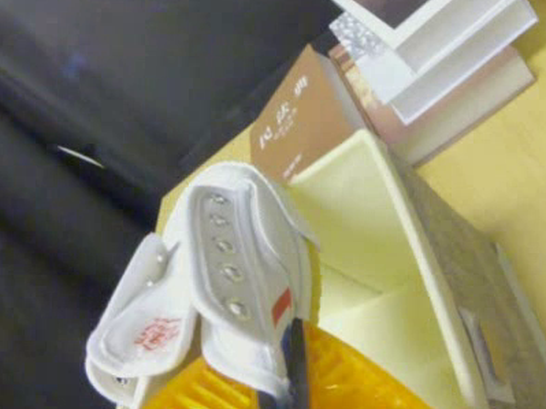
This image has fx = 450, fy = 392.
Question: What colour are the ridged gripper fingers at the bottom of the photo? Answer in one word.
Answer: Orange

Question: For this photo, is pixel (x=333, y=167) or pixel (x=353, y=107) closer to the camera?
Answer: pixel (x=333, y=167)

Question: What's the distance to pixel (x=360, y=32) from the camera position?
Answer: 19.0 inches

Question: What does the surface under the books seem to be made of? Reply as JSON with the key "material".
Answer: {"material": "wood"}

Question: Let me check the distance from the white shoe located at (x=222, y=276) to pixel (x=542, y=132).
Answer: 12.6 inches

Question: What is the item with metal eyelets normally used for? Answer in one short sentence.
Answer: It is a shoe, worn to cover and protect a foot.

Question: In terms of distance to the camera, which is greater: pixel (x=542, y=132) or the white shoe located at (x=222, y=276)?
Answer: pixel (x=542, y=132)

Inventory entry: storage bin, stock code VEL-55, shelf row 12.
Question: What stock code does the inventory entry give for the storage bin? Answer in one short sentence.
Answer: The stock code is VEL-55.

